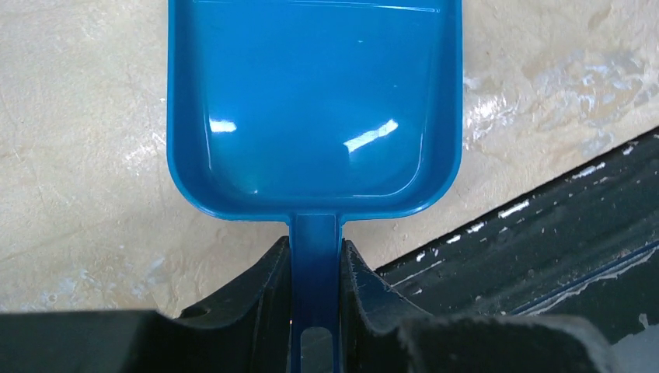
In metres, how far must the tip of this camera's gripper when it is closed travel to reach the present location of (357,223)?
0.038

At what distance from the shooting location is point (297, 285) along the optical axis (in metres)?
0.129

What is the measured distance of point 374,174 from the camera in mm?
149

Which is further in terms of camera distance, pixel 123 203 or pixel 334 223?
pixel 123 203

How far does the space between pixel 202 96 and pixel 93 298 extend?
0.420ft

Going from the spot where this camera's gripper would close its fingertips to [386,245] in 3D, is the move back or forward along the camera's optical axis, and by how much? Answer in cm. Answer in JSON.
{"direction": "forward", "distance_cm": 3.6}

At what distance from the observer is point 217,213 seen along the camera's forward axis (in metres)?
0.129

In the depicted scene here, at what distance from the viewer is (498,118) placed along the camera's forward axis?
0.173 metres

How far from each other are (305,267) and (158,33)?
0.126 metres

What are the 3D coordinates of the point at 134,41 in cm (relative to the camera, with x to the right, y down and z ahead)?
(-9.2, -6.8, 15.2)

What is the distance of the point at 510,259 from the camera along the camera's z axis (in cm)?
18.9

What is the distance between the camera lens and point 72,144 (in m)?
0.160

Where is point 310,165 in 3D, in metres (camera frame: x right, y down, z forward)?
(-0.011, -0.010, 0.147)

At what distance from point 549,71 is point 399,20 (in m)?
0.086

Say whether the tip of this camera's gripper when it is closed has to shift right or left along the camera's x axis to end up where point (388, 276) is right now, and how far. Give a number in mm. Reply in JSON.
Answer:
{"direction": "right", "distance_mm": 38}

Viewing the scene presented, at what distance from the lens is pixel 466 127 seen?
173 mm

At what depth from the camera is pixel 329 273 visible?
0.428 feet

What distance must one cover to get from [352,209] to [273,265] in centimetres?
4.4

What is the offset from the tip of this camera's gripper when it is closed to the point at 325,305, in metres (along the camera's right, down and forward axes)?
(0.004, 0.021, -0.018)

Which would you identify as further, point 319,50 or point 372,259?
point 372,259

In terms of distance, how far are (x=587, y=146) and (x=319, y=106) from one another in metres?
0.149

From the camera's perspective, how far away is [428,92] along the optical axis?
0.487ft

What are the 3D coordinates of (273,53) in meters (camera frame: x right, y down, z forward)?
(-0.026, -0.059, 0.144)

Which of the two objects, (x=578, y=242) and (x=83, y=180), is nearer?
(x=83, y=180)

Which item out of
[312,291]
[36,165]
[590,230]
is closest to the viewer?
[312,291]

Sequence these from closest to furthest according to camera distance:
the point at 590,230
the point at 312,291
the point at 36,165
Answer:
the point at 312,291
the point at 36,165
the point at 590,230

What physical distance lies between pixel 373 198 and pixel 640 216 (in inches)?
6.42
